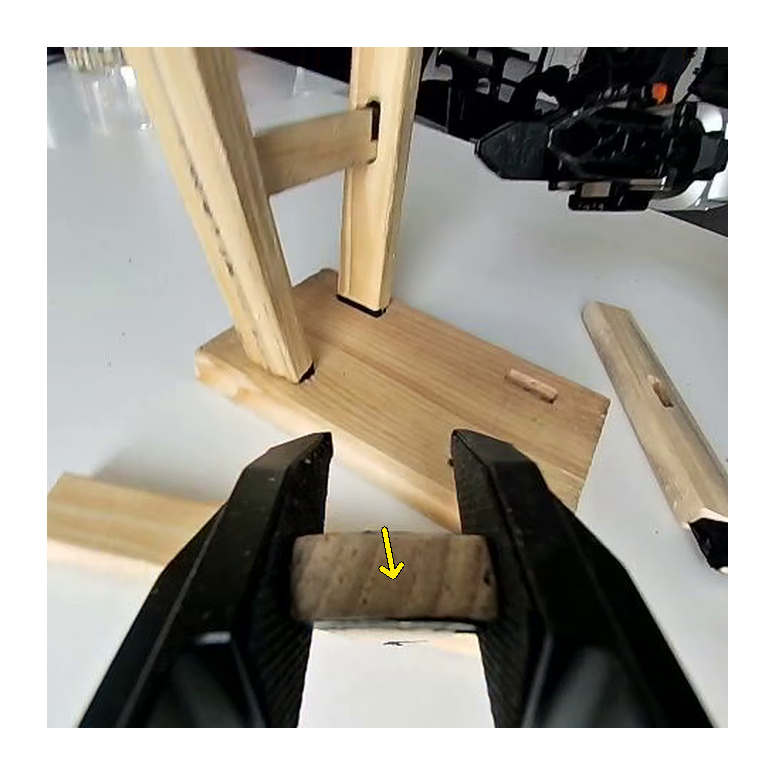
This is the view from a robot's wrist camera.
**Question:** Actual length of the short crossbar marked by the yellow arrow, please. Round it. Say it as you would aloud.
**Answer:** Three centimetres.

